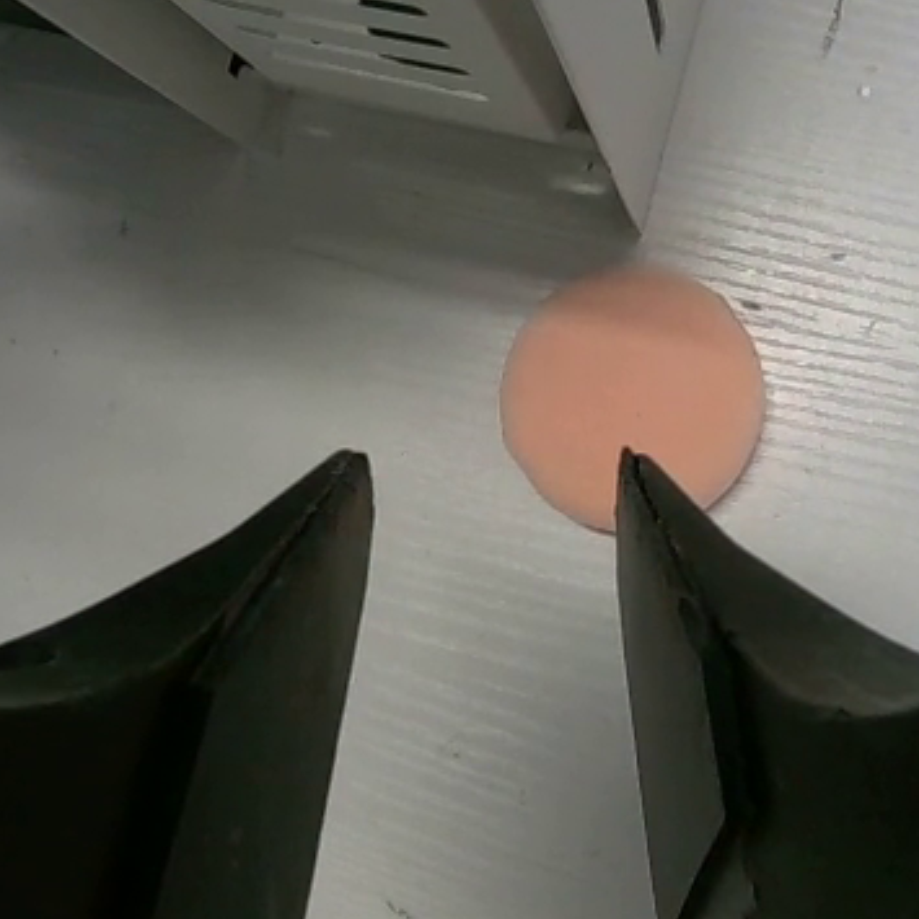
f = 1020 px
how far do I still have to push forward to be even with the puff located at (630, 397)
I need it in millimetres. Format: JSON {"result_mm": 59}
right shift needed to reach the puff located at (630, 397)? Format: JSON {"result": true}
